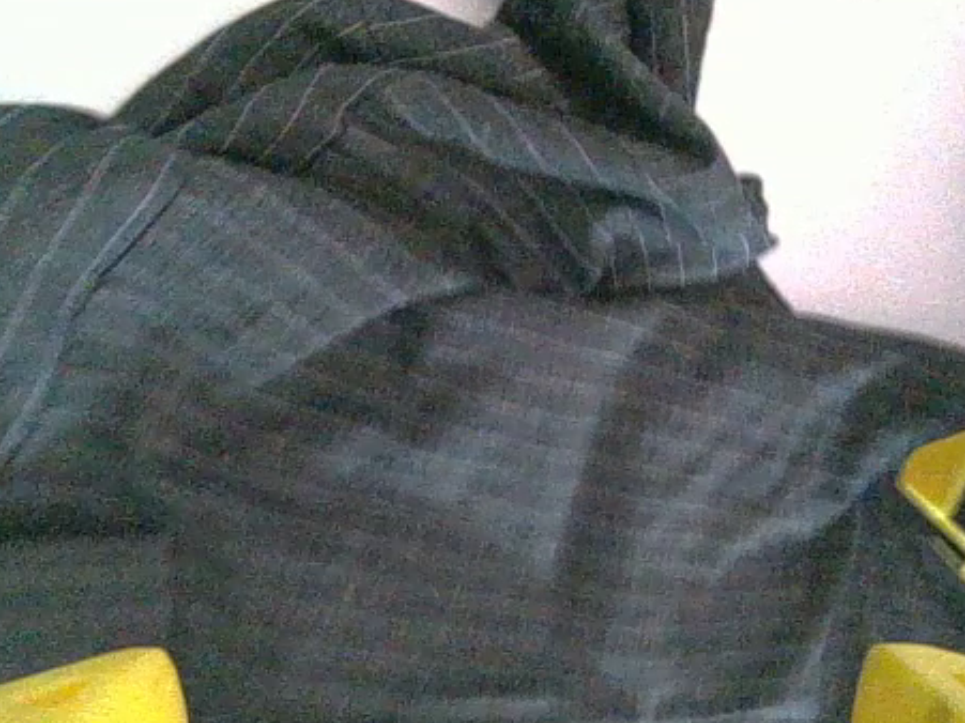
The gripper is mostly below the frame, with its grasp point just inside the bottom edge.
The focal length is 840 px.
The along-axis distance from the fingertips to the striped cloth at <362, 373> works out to 16.0 centimetres.
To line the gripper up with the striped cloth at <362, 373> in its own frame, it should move 4.5 centimetres left and 3.7 centimetres down.
